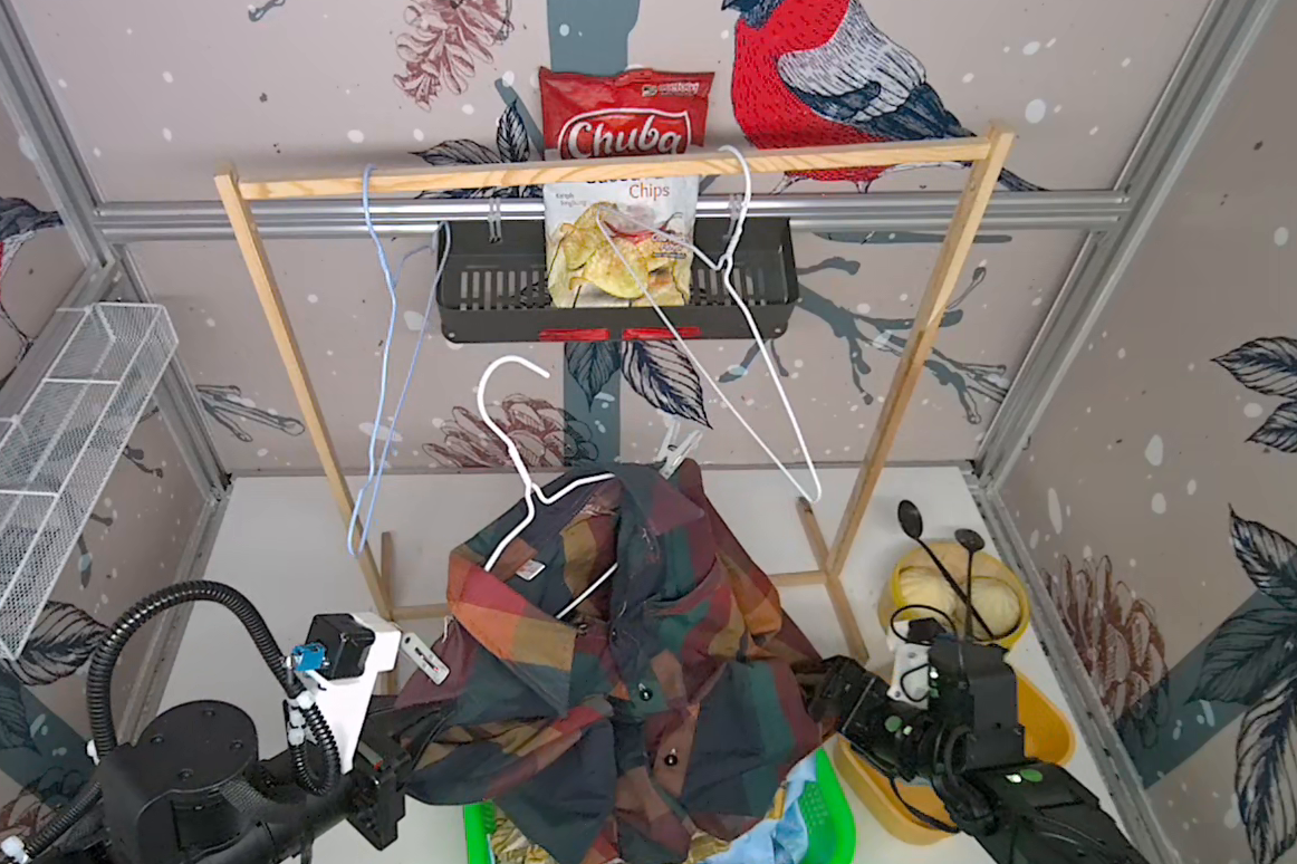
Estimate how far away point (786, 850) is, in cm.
83.7
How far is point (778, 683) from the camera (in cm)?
75.8
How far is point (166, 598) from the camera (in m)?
0.384
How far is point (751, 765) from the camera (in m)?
0.750
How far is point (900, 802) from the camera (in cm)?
72.8
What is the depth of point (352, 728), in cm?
49.1
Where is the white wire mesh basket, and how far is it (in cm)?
(5, 518), 76.4 cm
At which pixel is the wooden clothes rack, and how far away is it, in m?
(367, 557), 0.963 m
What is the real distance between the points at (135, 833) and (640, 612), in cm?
44.7
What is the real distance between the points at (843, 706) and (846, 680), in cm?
2.4
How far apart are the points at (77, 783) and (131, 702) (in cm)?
13.2
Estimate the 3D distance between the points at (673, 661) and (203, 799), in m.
0.440
